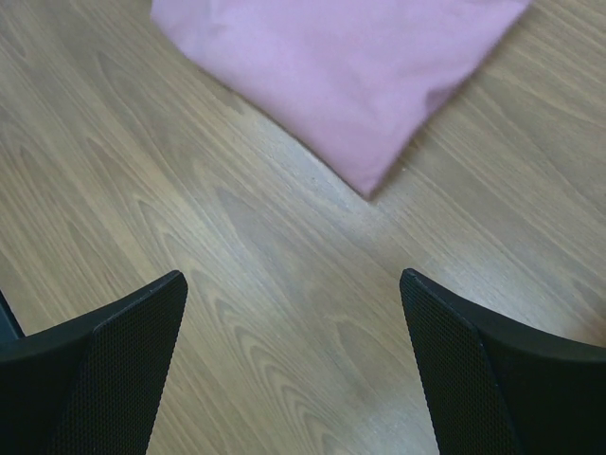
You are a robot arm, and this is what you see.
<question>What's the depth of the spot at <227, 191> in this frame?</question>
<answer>33.2 centimetres</answer>
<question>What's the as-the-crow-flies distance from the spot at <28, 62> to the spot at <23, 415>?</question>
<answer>50.0 centimetres</answer>
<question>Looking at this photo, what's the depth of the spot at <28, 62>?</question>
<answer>42.2 centimetres</answer>
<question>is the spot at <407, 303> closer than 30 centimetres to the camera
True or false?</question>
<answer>true</answer>
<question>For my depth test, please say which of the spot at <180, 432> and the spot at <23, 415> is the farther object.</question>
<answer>the spot at <180, 432></answer>
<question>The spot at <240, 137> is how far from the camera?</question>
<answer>33.5 centimetres</answer>
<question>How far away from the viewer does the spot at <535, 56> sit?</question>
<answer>27.8 centimetres</answer>
